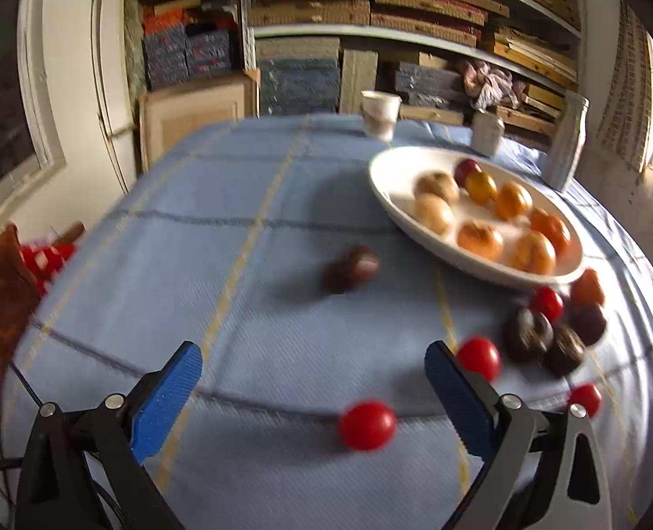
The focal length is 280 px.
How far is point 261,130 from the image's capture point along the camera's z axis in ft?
1.584

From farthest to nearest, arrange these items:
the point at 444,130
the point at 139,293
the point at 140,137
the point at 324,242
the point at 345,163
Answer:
the point at 140,137
the point at 444,130
the point at 345,163
the point at 324,242
the point at 139,293

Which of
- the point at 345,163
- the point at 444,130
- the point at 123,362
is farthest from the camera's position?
the point at 444,130

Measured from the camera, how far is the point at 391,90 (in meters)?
1.160

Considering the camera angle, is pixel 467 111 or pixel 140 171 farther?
pixel 140 171

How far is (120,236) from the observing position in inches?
8.90

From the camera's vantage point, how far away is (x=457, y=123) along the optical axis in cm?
116.5

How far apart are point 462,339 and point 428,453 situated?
0.081 m

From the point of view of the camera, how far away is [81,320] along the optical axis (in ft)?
0.495

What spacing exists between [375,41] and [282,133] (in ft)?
3.494

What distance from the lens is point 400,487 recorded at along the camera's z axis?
0.099 m

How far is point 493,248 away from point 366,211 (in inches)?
5.24

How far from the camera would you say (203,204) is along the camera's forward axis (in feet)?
0.895

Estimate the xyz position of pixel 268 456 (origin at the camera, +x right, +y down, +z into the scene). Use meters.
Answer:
(-0.028, 0.096, 0.112)

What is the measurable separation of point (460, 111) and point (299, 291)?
142.4 centimetres

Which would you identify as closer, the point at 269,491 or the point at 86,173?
the point at 269,491

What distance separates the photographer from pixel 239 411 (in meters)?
0.128

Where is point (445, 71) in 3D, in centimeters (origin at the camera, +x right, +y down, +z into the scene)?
(59.9, -95.3, 101.5)

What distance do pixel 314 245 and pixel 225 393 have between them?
0.456ft

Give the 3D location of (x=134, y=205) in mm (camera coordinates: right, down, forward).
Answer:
(-228, -73, 265)

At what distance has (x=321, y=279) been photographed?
202mm

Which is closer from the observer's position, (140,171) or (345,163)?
(345,163)

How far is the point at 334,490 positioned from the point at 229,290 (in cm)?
15.0
